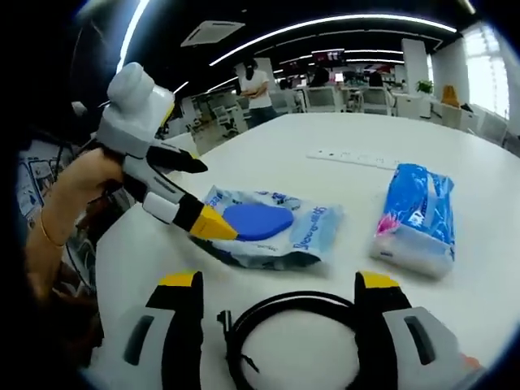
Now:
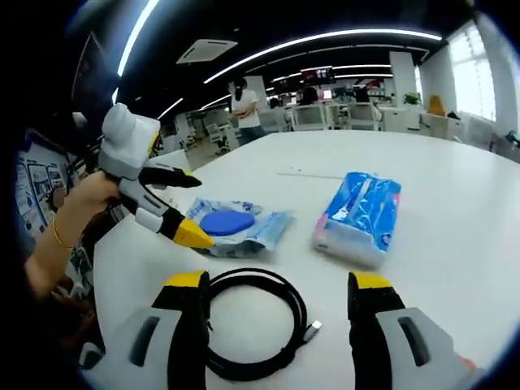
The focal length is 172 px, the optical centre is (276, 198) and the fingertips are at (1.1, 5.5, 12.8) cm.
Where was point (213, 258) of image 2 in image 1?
[244, 271]
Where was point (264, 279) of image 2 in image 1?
[324, 304]
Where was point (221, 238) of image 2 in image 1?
[254, 245]
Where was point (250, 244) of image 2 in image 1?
[299, 255]
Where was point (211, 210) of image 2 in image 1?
[232, 202]
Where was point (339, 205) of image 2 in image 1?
[408, 205]
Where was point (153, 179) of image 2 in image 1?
[159, 162]
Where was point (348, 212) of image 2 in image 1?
[424, 217]
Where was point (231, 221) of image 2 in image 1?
[264, 220]
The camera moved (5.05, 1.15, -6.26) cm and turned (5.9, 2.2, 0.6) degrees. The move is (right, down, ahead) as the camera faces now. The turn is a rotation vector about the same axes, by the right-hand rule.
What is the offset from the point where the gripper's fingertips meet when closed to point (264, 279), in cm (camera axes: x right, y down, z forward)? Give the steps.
Same point in image 1: (324, 304)
Lens distortion: too large to triangulate
Depth: about 18.1 cm
Right of the camera: about -1.4 cm
Down from the camera: about 9.4 cm
From the fingertips = (right, down, depth) - fingertips = (-1.4, 9.4, 18.1) - (1.1, 5.5, 12.8) = (-2.5, 3.9, 5.3) cm
Is that point where the fingertips would close? no
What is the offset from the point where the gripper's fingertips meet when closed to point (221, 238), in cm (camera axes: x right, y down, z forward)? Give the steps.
Same point in image 1: (254, 245)
Lens distortion: small
Without the rotation = (254, 245) rotated by (-5.9, -2.2, -0.6) degrees = (247, 265)
Parallax in y = 265 - 238 = 27 px
Pixels from centre = 265 - 198 = 67 px
Depth = (focal length * move down - pixels from centre * move ahead) / parallax = (172 * 1.15 - 67 * (-6.26)) / 27 = (197.8 - (-419.42)) / 27 = 617.22 / 27 = 22.9 cm
Right of the camera: about -7.8 cm
Down from the camera: about 5.7 cm
From the fingertips = (right, down, depth) - fingertips = (-7.8, 5.7, 22.9) - (1.1, 5.5, 12.8) = (-8.9, 0.2, 10.1) cm
Is that point where the fingertips would close? no
